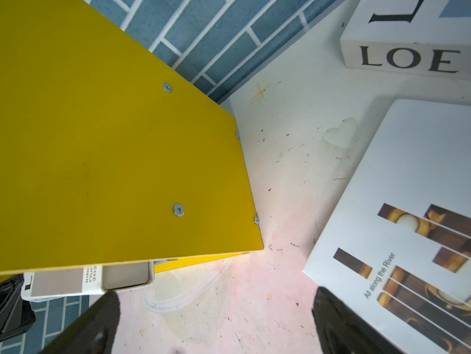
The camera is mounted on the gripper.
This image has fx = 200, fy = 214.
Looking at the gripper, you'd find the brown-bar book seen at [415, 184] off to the right in this shot.
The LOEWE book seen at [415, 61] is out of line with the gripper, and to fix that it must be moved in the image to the left.
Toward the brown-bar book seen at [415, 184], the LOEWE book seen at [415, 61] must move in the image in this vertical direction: down.
